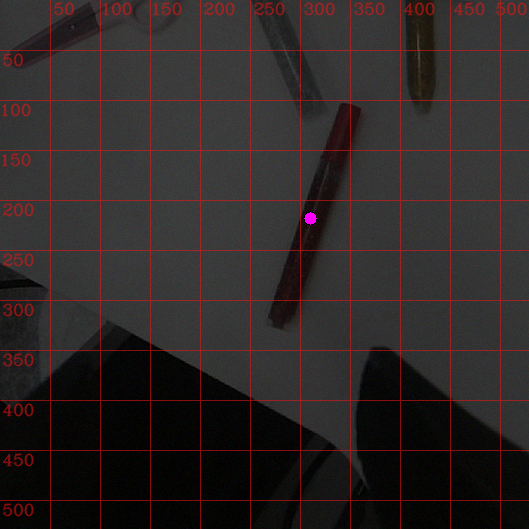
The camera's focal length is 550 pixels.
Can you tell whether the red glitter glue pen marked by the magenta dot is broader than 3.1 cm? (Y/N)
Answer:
N
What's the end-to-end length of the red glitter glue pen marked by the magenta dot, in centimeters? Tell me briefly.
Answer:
Probably 12.9 cm.
